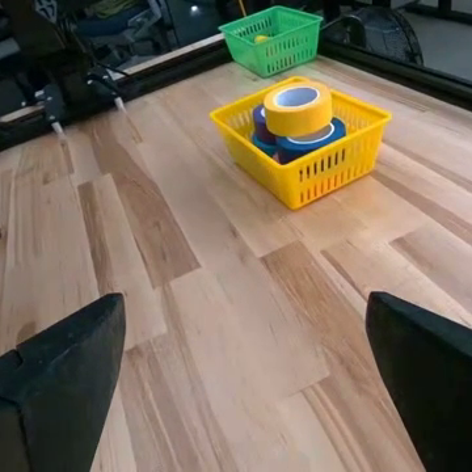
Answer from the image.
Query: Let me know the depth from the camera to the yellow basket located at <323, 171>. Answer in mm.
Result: Somewhere near 359 mm.
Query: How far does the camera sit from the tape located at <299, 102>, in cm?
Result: I'd say 38.9 cm.
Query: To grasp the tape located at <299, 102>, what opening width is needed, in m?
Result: About 0.056 m, judging by the image.
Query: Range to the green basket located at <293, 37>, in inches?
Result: Depth: 24.0 in.
